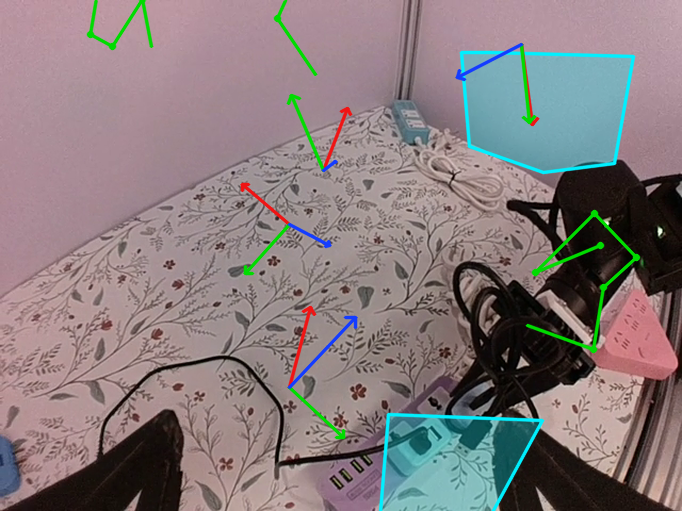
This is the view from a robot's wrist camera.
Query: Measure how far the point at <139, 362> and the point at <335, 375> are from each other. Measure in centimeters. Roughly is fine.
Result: 22 centimeters
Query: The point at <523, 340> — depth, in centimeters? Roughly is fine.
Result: 19 centimeters
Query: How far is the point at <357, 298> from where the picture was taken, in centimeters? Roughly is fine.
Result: 42 centimeters
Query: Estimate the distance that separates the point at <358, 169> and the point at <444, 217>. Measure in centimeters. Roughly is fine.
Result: 17 centimeters
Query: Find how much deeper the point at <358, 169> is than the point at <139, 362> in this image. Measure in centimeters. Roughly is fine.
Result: 27 centimeters
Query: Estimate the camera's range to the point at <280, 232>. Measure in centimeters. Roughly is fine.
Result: 50 centimeters
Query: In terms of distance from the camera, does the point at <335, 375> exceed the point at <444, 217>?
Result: no
